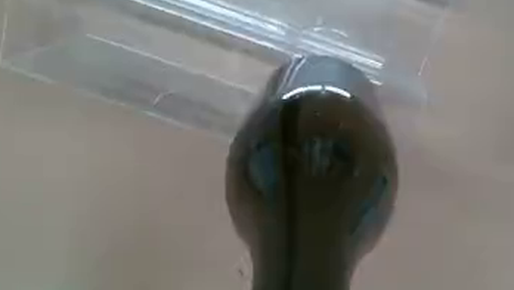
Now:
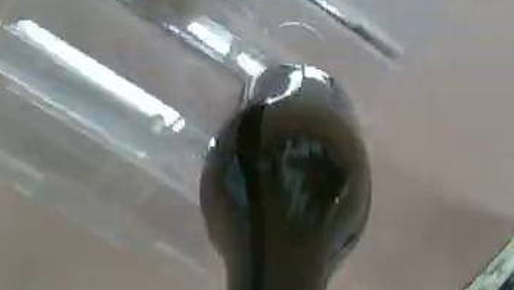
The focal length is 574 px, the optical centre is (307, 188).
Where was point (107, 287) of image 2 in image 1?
[228, 225]
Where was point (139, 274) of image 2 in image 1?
hidden
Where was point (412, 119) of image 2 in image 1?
out of view
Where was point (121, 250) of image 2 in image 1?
hidden
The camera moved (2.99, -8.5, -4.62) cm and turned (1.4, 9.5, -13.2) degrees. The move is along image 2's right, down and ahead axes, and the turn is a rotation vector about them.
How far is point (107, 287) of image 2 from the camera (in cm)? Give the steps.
Match in image 1: (228, 225)
Lens distortion: small
Without the rotation = (228, 225) rotated by (-1.4, -9.5, 13.2) degrees = (120, 210)
Disparity in y = 210 − 287 = -77 px
Pixels from centre = 210 − 188 = 22 px
Depth = (focal length × move down − pixels from centre × move ahead) ÷ disparity = (574 × (-8.5) − 22 × (-4.62)) ÷ (-77) = (-4879 − (-101.64)) ÷ (-77) = -4777.36 ÷ (-77) = 62.0 cm
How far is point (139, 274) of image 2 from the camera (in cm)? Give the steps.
Match in image 1: hidden, so can't triangulate
Depth ≈ 60.7 cm
